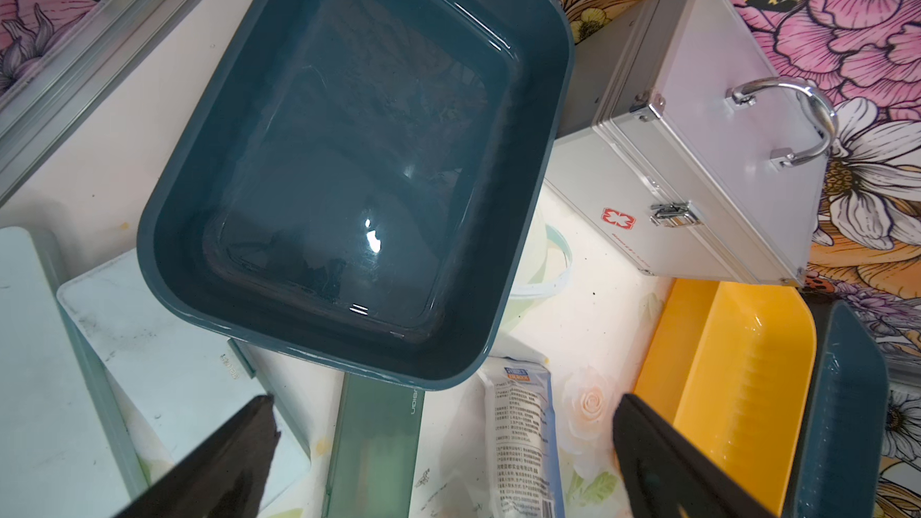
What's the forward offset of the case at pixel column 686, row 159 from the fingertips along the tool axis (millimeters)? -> Roughly 203 millimeters.
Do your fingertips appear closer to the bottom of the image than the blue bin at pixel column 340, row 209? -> Yes.
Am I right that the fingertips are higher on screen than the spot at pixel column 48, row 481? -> Yes.
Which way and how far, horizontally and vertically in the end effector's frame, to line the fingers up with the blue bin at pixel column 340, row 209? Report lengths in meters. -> Left by 0.095 meters; down by 0.044 meters.
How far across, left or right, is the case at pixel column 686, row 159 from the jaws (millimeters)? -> Right by 187 millimeters.
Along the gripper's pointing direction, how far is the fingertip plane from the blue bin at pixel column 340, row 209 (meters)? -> Roughly 0.215 meters.
